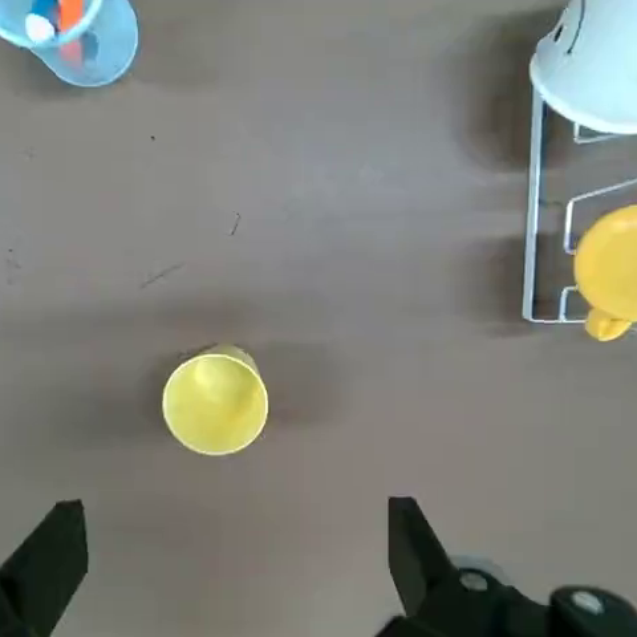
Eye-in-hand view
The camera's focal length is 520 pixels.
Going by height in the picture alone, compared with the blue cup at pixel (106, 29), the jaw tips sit lower.
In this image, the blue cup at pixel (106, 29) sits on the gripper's left.
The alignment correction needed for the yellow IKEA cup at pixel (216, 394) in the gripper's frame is 1.4 in to the left and 1.4 in down.
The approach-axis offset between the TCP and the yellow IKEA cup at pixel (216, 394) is 10.1 in.
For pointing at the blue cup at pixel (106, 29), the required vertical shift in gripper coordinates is up.
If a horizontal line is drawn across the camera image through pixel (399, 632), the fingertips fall above it.
